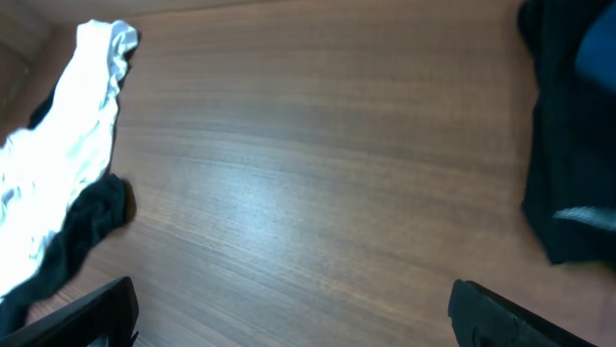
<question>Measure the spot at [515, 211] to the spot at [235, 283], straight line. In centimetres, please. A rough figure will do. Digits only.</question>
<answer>29</answer>
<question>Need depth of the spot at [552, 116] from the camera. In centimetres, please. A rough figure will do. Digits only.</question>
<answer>27</answer>
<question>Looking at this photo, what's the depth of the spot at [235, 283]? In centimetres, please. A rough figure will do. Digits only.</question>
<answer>36</answer>
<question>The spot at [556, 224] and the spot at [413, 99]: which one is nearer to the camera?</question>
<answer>spot at [556, 224]</answer>
